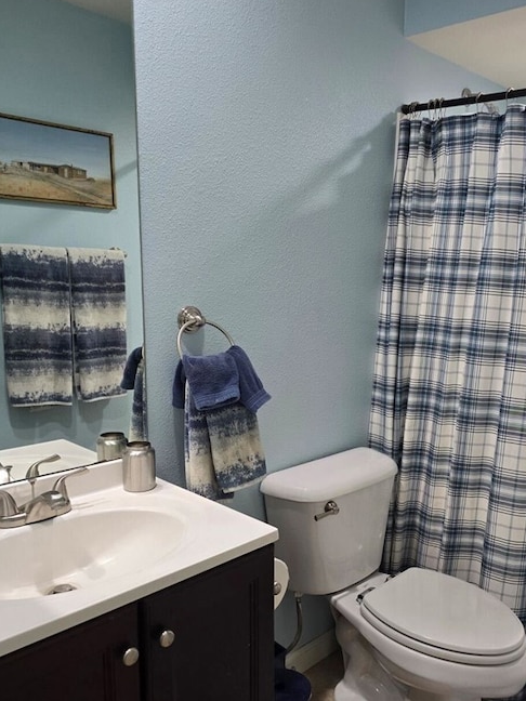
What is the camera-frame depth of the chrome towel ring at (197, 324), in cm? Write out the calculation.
Opposite edges: (176, 345), (236, 345)
True size across the line of sight: about 15.2 cm
Size in the image = 236 - 176 = 60 px
Focal length: about 620 px
Distance from the camera = focal length * true size / size in the image = 620 * 15.2 / 60 = 157.1 cm
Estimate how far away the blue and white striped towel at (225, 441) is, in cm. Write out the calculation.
Opposite edges: (188, 381), (189, 490)
True size across the line of sight: about 27.8 cm
Size in the image = sqrt((189 - 188)^2 + (490 - 381)^2) = 109 px
Distance from the camera = focal length * true size / size in the image = 620 * 27.8 / 109 = 158.1 cm
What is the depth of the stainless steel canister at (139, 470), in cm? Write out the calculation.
Opposite edges: (138, 441), (139, 493)
True size across the line of sight: about 12.3 cm
Size in the image = sqrt((139 - 138)^2 + (493 - 441)^2) = 52 px
Distance from the camera = focal length * true size / size in the image = 620 * 12.3 / 52 = 146.7 cm
